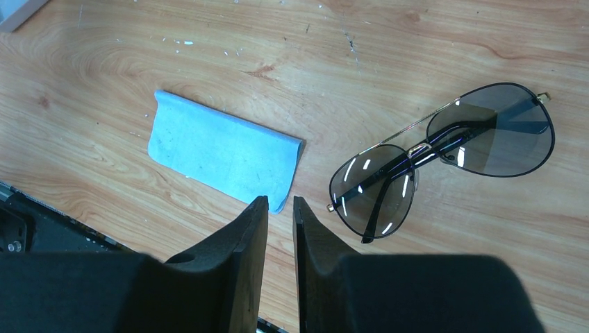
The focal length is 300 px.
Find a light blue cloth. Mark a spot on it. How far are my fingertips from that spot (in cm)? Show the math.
Where the fingertips would meet: pixel (279, 203), depth ≈ 14.9 cm
Light blue cloth: pixel (236, 155), depth ≈ 24.8 cm
Forward = object depth - fingertip depth = 24.8 - 14.9 = 9.9 cm
Right of the fingertips ≈ -4.0 cm
Down from the fingertips ≈ -2.7 cm
Total distance = √(forward² + right² + down²) = √(9.9² + (-4.0)² + (-2.7)²) = 11.0 cm
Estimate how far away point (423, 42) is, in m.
0.19
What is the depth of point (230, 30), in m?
0.24
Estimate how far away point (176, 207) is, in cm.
27.8
